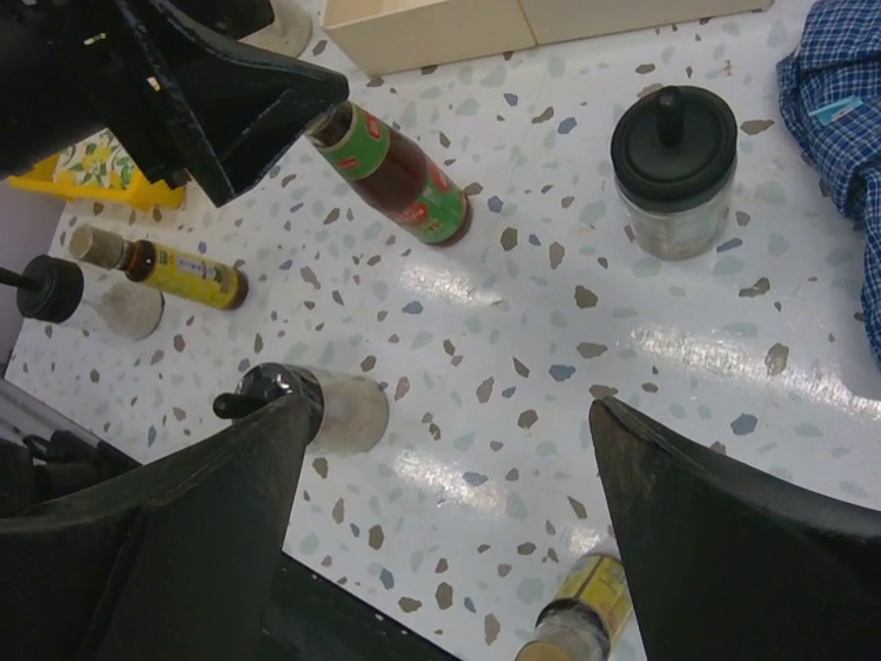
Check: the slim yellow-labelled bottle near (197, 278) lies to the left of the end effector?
yep
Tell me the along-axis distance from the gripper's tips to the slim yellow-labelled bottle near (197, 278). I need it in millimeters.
Roughly 265mm ahead of the tips.
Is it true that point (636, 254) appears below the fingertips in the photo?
Nope.
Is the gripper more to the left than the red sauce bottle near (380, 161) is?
nope
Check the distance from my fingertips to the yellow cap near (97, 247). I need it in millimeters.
The yellow cap near (97, 247) is 378mm away.
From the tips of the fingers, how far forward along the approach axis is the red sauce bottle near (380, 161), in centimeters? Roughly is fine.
Roughly 21cm.
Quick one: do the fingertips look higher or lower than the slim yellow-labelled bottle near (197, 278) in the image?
The fingertips are lower in the image.
